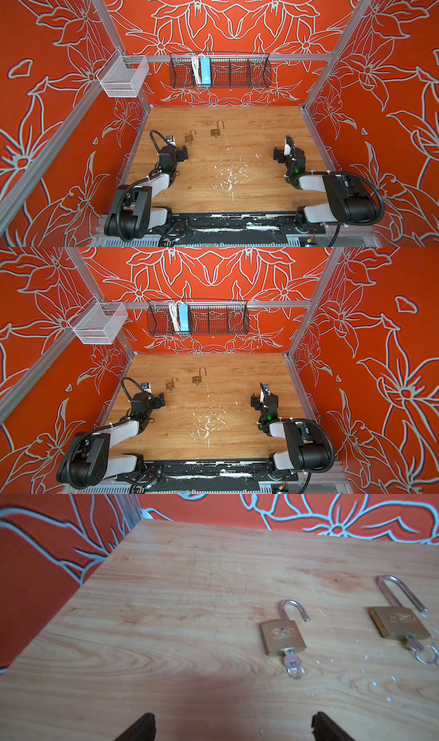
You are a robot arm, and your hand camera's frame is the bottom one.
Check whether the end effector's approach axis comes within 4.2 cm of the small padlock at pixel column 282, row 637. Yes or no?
no
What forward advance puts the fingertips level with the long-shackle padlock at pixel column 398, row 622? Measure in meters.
0.138 m
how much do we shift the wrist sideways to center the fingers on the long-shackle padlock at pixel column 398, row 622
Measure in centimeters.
right 22.9 cm
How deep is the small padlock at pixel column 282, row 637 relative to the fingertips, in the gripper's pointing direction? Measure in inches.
4.5 in
